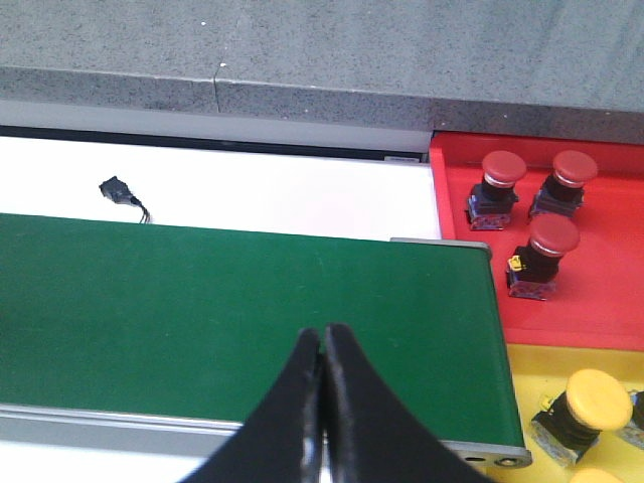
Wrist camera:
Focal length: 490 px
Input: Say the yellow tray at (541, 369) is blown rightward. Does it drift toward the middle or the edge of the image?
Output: the edge
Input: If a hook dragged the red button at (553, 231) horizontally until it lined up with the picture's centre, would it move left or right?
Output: left
